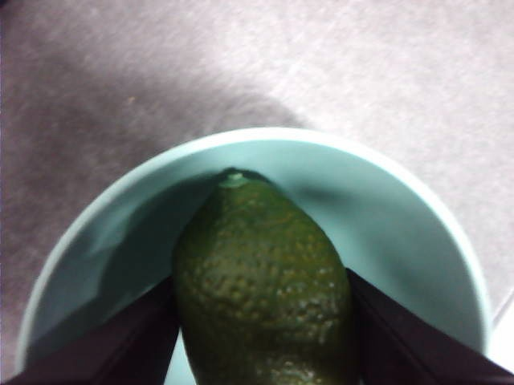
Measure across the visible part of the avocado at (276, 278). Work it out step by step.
Actual span ≈ 4.6 cm
Edge pixels: (174, 283), (346, 275)
Span in pixels = √((346 - 174)² + (283 - 275)²) = 172 px
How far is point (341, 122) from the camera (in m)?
0.157
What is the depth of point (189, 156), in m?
0.089
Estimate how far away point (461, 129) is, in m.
0.166
